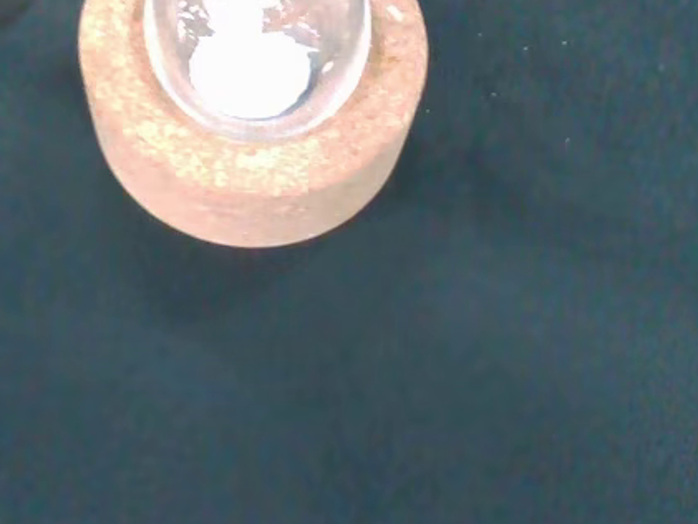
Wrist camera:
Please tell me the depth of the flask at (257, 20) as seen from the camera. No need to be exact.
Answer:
I'd say 21 cm.
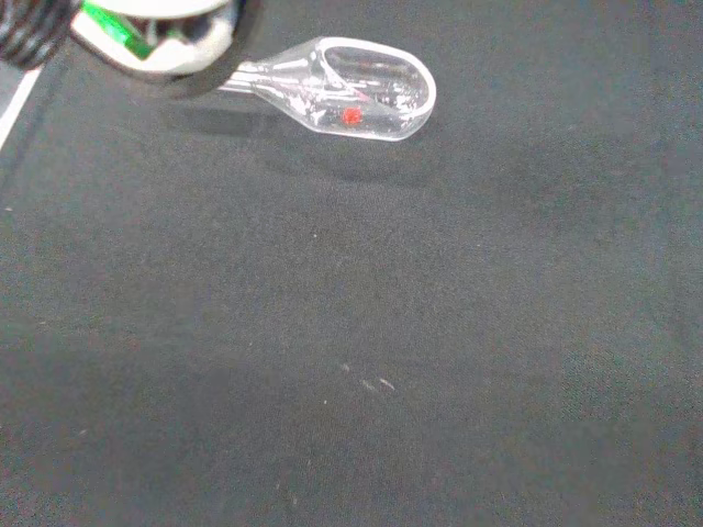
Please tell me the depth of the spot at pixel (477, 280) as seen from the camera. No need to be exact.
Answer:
I'd say 24 cm.
